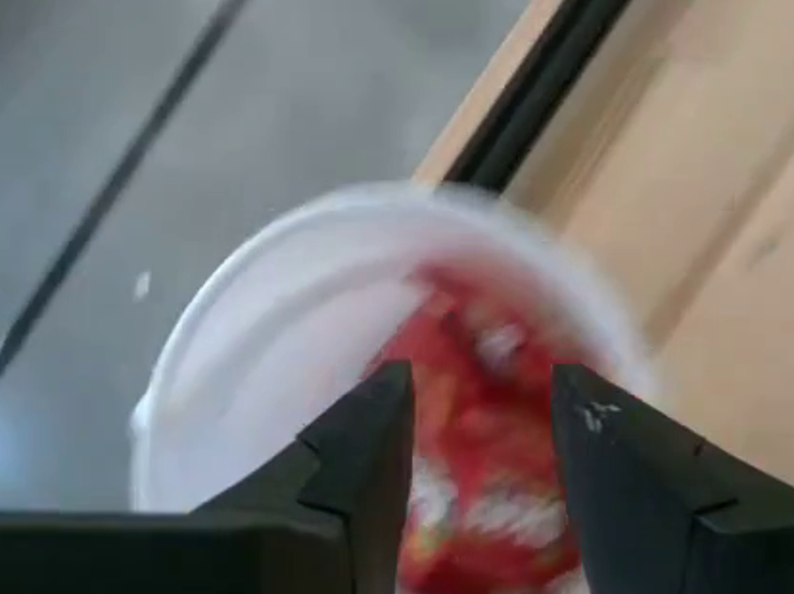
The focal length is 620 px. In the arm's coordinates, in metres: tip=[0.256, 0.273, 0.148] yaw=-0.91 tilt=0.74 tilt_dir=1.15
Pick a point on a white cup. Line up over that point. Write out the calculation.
White cup: at (246, 349)
Going straight down, the gripper lands at: (614, 435)
Gap right in the picture ≈ -0.103 m
Gap up in the picture ≈ 0.026 m
Picture right, in the arm's axes = (cos(yaw), sin(yaw)) = (cos(-0.91), sin(-0.91)) = (0.614, -0.790)
Picture up, in the arm's axes = (-sin(yaw), cos(yaw)) = (0.790, 0.614)
Move = gap right * picture right + gap up * picture up = -0.103 * (0.614, -0.790) + 0.026 * (0.790, 0.614) = (-0.043, 0.097) m
Target = tip + move = (0.256, 0.273) + (-0.043, 0.097) = (0.213, 0.370) m
Distance to move = sqrt((-0.043)^2 + 0.097^2) = 0.106 m
Lined up before the move (within 0.02 m)? 0.106 >= 0.02, so no
